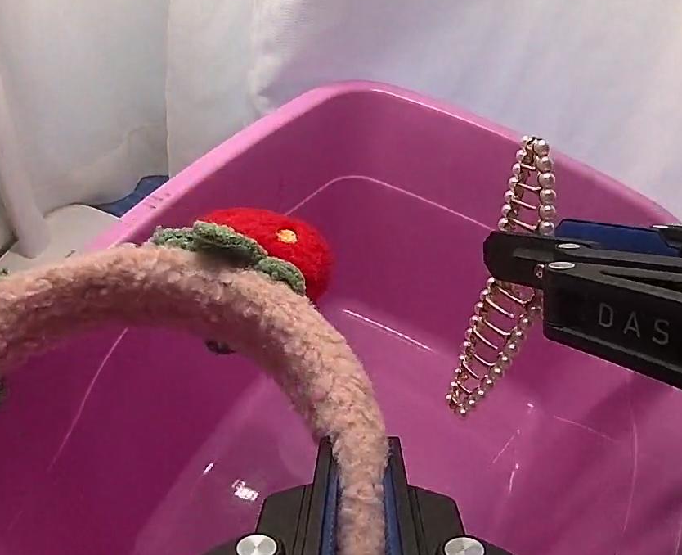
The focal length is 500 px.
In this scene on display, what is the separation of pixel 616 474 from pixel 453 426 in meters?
0.163

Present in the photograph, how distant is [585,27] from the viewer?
0.244 metres

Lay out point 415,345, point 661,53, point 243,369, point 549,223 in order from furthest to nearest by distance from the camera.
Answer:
point 415,345, point 243,369, point 661,53, point 549,223

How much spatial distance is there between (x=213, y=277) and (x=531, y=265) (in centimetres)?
10.1

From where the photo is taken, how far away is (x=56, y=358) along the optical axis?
0.181 meters

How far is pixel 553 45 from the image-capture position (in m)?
0.262

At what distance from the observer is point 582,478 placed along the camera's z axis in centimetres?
23.2

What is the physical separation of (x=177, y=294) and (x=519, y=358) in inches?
11.27

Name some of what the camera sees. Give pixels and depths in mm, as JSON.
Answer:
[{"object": "fuzzy pink headband", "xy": [114, 302], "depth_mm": 139}, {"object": "pink basin", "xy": [630, 433], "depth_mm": 207}]

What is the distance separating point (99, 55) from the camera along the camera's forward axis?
0.368 m

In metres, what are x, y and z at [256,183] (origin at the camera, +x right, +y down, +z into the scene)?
(-0.046, -0.051, 0.270)

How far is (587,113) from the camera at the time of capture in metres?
0.278

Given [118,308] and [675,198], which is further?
[675,198]

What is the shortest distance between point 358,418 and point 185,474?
24.1 centimetres

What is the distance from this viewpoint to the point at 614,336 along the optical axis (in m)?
0.094

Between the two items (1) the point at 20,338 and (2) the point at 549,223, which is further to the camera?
(2) the point at 549,223

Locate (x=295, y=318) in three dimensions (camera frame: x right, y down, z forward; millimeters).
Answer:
(-12, 10, 130)

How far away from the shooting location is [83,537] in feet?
0.720
